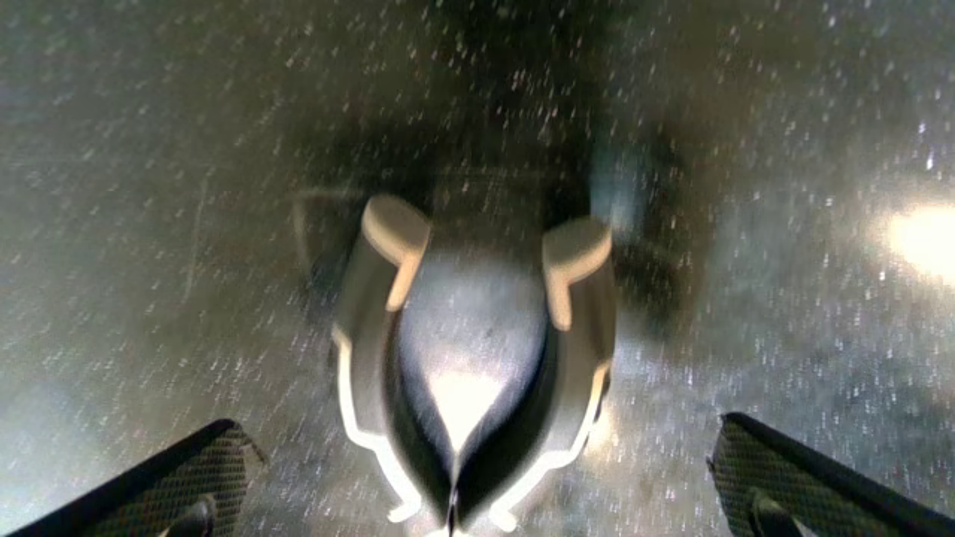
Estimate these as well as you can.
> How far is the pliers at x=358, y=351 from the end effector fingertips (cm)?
Estimated at 3.0cm.
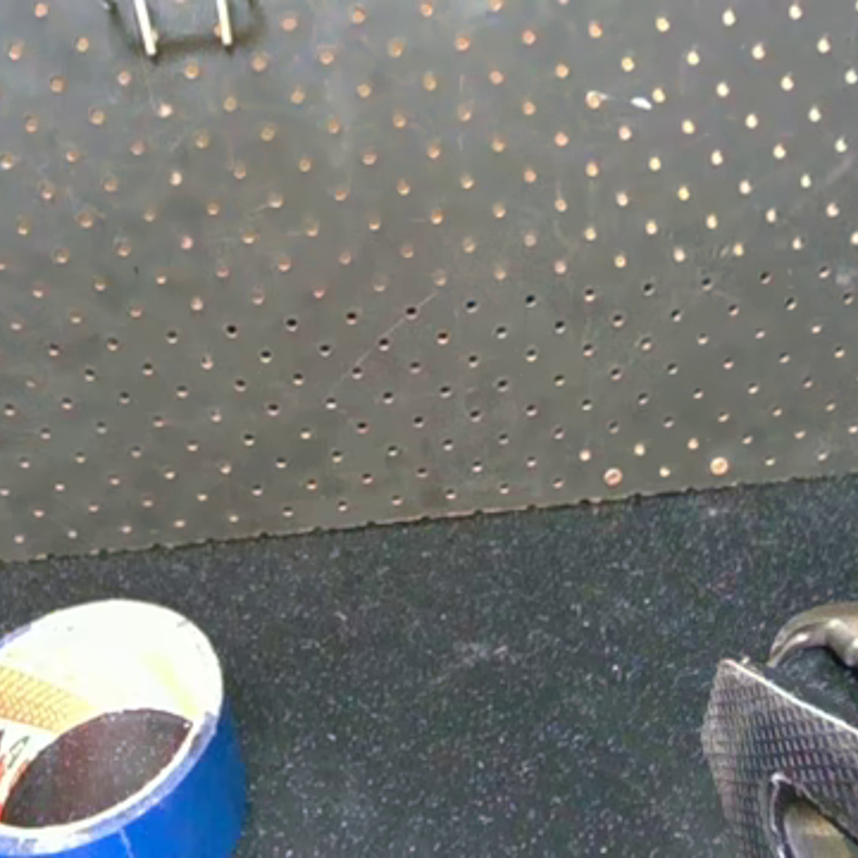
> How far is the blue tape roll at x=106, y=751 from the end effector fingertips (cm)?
Estimated at 21.6cm.
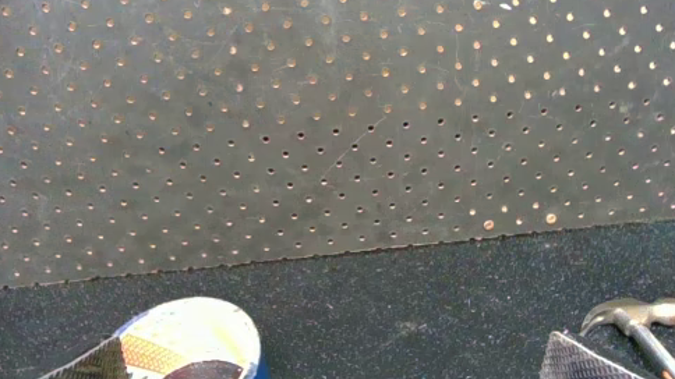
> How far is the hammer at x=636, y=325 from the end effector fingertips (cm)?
Estimated at 25.2cm.
